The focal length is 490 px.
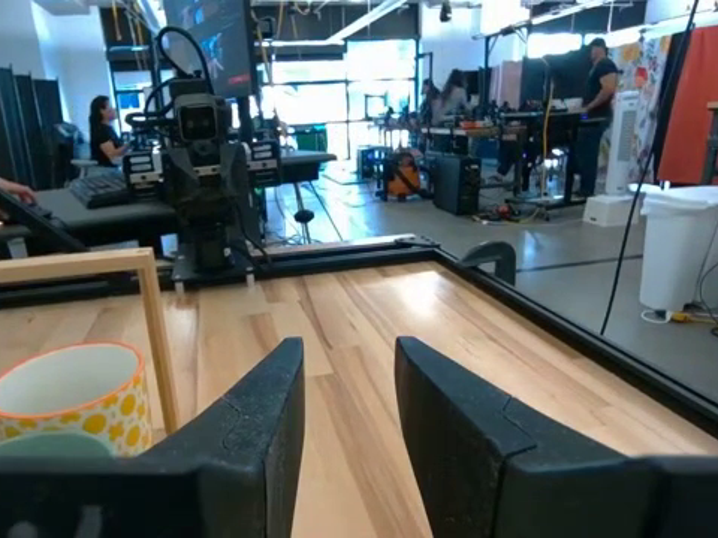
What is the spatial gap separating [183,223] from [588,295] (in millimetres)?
2790

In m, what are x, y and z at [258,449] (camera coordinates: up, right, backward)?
(-0.022, -0.013, -0.059)

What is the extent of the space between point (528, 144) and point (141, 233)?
476.1 centimetres

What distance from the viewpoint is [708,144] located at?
163.07 inches

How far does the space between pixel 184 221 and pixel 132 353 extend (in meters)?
0.44

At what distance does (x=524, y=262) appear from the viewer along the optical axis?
3.58m

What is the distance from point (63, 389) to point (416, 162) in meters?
5.30

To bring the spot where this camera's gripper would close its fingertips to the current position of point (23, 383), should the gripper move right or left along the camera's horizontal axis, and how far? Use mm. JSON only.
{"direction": "left", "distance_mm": 204}

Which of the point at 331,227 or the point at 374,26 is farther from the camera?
the point at 374,26

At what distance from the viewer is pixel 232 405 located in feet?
0.23

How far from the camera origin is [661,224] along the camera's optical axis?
262.9cm

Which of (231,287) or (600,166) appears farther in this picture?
(600,166)

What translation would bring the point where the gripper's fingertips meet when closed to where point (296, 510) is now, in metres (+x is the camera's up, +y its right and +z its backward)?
(-0.140, -0.041, -0.208)

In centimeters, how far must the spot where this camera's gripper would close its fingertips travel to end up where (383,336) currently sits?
46.1

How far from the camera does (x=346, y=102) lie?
5.13 metres

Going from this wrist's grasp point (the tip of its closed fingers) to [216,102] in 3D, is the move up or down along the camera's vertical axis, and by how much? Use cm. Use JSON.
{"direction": "up", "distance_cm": 21.4}

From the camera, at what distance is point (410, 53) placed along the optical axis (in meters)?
5.24

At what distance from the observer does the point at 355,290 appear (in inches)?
27.78

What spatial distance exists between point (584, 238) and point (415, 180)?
1.91m

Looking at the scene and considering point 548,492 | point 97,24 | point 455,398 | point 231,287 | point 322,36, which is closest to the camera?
point 548,492

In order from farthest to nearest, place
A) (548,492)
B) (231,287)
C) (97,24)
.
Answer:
1. (97,24)
2. (231,287)
3. (548,492)

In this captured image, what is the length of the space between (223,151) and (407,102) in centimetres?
510.6

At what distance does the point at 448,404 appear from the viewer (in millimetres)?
78

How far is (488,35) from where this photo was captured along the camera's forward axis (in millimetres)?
5035

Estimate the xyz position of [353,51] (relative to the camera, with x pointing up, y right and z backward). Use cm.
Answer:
(225.2, -6.5, -506.4)

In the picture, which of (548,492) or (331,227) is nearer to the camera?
(548,492)

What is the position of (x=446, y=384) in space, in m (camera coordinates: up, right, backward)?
(-0.019, 0.014, -0.083)
